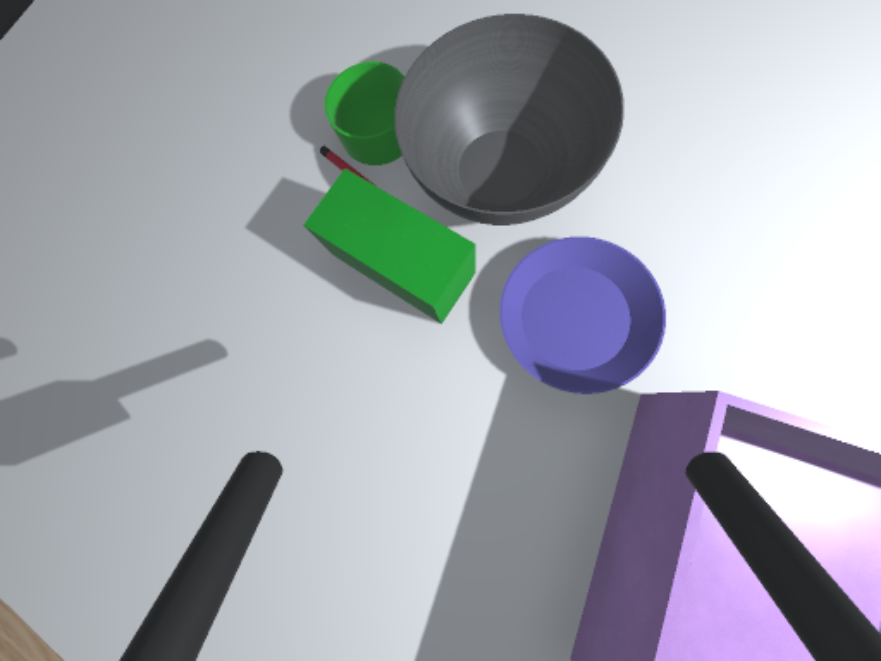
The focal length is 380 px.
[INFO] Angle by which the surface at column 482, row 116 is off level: 40°
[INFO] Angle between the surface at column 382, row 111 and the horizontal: 0°
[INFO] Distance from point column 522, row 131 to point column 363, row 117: 134 mm
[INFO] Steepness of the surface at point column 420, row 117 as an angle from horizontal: 62°
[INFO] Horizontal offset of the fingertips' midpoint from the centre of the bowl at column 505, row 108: 199 mm
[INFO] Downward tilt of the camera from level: 78°
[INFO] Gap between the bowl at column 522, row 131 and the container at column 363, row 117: 11 mm
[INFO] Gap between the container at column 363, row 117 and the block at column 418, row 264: 38 mm
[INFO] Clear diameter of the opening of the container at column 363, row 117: 63 mm
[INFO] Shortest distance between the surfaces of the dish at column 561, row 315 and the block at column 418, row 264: 25 mm
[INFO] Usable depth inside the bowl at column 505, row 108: 63 mm
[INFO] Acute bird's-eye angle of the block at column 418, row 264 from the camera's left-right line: 34°
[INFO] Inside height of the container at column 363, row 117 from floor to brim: 30 mm
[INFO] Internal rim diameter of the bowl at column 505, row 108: 142 mm
